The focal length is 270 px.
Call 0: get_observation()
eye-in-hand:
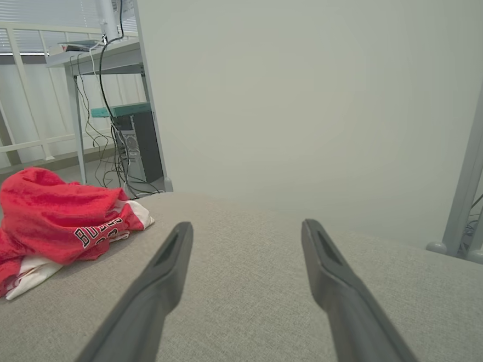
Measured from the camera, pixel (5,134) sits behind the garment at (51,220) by 1.799 metres.
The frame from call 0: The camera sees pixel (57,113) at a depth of 2.472 metres.
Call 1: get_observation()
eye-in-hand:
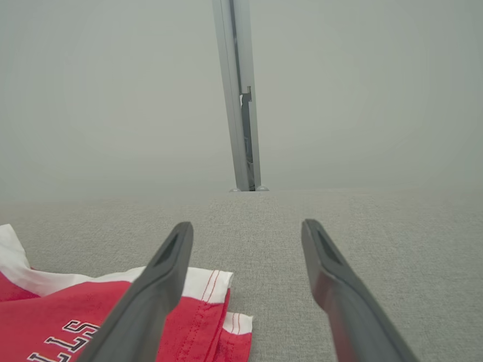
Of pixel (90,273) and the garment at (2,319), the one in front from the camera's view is the garment at (2,319).
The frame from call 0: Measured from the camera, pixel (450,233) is 0.550 metres away.
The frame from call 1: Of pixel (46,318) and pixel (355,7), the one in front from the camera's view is pixel (46,318).
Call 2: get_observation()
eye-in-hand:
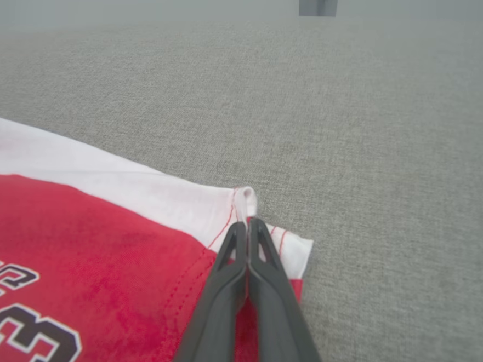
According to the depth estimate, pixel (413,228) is 0.108 metres from the camera.
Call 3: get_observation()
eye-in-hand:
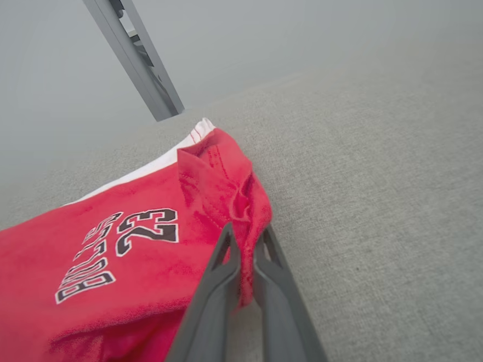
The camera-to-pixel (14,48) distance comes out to 0.489 metres.
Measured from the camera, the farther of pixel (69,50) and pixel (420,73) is pixel (69,50).
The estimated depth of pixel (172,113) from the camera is 0.613 metres.
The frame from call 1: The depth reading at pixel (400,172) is 0.677 metres.
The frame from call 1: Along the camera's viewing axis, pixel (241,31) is 0.612 metres out.
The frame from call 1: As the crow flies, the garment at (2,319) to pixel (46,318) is 0.027 metres.
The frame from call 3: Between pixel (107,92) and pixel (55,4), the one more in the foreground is pixel (55,4).
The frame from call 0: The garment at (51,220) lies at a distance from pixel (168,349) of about 0.213 metres.
